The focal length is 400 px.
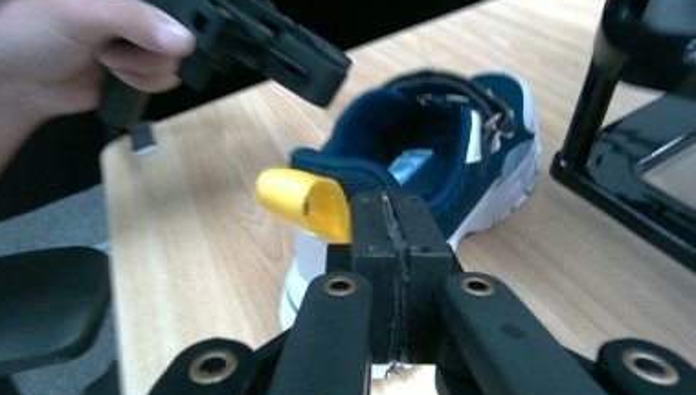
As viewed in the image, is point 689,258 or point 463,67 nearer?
point 689,258

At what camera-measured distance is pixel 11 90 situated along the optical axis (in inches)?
8.68

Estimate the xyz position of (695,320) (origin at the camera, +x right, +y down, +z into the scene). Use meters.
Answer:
(0.164, 0.058, 0.187)

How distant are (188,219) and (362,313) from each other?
0.814 ft

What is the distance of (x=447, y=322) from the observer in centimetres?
6.9

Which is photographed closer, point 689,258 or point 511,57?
point 689,258

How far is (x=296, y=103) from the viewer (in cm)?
37.2

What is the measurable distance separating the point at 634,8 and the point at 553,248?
0.12 m

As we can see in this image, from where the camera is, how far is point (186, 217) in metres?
0.28

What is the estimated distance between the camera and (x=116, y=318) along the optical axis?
23.3cm

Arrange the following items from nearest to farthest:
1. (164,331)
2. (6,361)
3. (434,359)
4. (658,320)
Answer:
(434,359), (658,320), (164,331), (6,361)

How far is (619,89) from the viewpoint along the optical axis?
0.32 m

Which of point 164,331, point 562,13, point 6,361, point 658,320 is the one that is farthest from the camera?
point 562,13

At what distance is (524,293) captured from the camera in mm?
208

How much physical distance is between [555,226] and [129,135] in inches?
14.29

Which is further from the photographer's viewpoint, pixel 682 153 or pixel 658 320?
pixel 682 153

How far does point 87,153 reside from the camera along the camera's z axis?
3.783 feet

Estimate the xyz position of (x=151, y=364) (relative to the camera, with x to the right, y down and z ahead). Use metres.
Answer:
(-0.104, 0.088, 0.210)

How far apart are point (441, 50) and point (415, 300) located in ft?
1.24

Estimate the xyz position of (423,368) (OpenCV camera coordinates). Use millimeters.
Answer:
(36, 81, 189)

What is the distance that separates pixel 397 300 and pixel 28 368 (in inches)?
11.55

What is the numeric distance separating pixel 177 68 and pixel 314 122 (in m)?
0.14

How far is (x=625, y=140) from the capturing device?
0.26 metres
